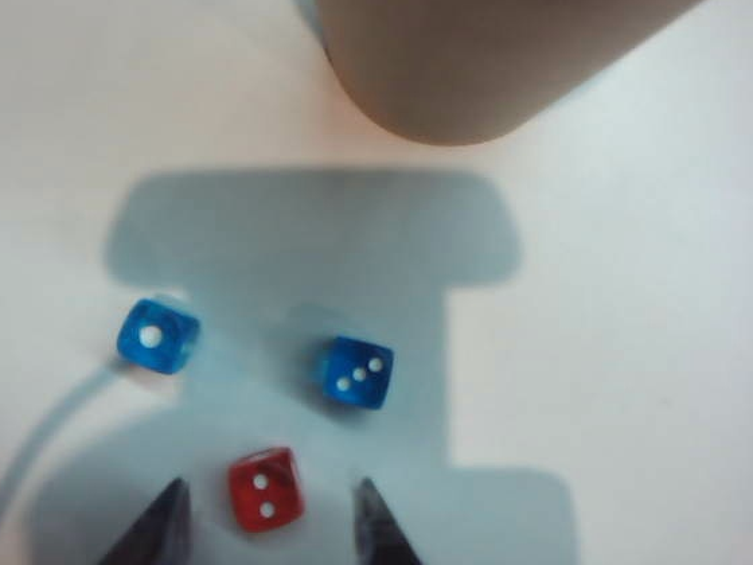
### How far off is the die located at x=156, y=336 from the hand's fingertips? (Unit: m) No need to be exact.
Estimated at 0.04 m.

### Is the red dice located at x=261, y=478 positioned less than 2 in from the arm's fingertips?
Yes.

